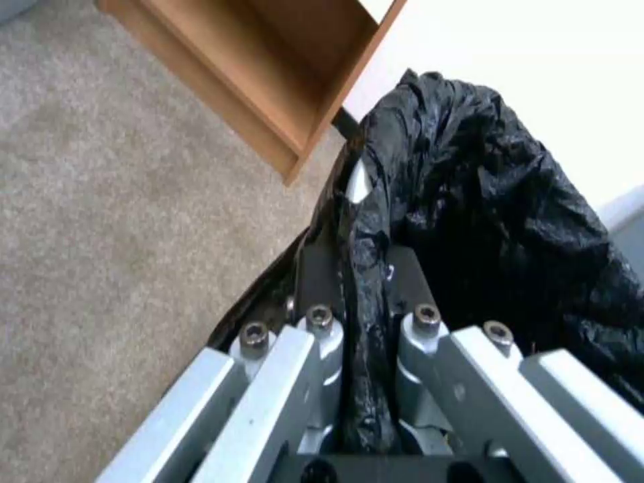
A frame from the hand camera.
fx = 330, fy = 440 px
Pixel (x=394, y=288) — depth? 9.8 centimetres
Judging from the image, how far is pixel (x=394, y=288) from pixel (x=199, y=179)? 47.4 centimetres
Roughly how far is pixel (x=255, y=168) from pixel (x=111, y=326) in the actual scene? 33.6 centimetres
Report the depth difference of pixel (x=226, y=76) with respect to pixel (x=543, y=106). -26.4 centimetres
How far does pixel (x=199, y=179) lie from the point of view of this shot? 51.3 centimetres
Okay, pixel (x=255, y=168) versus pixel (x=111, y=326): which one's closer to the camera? pixel (x=111, y=326)
